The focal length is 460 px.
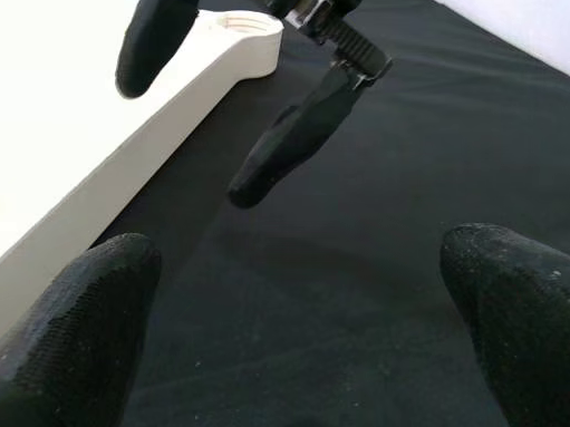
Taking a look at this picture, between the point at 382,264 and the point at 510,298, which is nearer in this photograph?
the point at 510,298

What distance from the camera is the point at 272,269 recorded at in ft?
0.72

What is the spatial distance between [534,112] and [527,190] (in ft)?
0.40

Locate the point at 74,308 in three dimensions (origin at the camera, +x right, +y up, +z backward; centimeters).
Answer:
(-3.2, -1.4, -6.7)

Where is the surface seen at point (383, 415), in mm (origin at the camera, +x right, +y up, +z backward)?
(36, -75, -172)

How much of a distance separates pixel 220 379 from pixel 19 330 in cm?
12.1

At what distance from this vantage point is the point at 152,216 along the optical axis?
0.23m

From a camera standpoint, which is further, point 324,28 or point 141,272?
point 324,28

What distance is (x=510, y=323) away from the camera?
7.7 cm

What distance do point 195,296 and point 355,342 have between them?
72 millimetres

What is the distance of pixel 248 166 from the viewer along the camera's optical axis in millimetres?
181

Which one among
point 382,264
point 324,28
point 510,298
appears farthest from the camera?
point 382,264

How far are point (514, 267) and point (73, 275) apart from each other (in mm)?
75

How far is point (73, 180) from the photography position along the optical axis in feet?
0.57

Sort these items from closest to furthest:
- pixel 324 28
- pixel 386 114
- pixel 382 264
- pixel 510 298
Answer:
pixel 510 298
pixel 324 28
pixel 382 264
pixel 386 114

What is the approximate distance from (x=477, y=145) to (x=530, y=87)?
0.445ft

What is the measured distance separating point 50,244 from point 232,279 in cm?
8.2

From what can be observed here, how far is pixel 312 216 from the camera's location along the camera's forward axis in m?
0.25

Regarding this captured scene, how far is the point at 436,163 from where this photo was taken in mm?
303

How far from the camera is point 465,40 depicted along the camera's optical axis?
492 mm

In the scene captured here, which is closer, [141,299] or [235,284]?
[141,299]

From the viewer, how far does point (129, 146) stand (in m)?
0.20

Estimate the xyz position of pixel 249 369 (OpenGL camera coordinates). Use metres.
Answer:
(-0.014, -0.061, -0.180)
